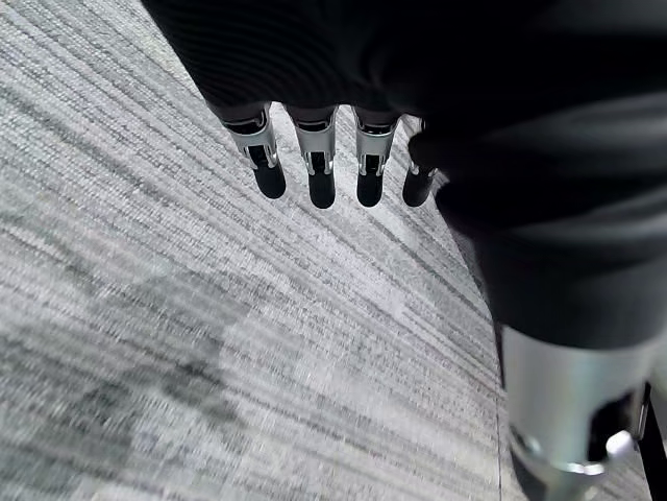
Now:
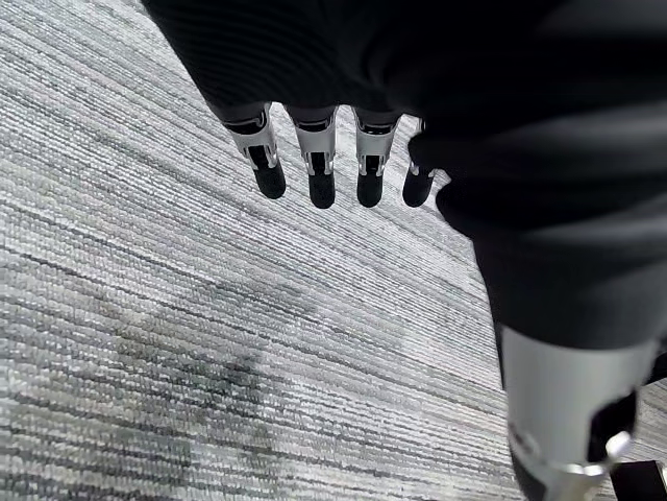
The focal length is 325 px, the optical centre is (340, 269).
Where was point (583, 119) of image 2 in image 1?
on the gripper
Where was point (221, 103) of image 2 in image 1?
on the gripper
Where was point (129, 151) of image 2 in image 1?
[12, 96]
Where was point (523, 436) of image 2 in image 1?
on the gripper
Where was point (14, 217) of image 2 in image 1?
out of view
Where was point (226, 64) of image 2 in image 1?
on the gripper
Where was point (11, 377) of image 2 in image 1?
out of view
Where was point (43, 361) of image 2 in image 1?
out of view
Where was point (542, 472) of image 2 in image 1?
on the gripper
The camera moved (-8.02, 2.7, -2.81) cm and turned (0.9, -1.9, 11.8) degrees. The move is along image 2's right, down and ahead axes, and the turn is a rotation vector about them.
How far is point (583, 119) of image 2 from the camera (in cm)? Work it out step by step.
In image 1: it moves with the camera, so can't triangulate
Estimated depth ≈ 4.5 cm
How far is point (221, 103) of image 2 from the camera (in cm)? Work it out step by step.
In image 1: it moves with the camera, so can't triangulate
Estimated depth ≈ 9.7 cm
